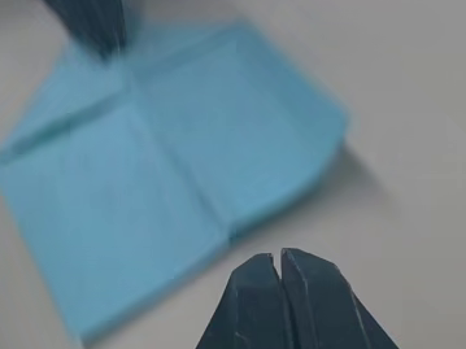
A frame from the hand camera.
gripper opening for the blue paper (cm): 10.6
distance camera to the blue paper (cm): 16.2
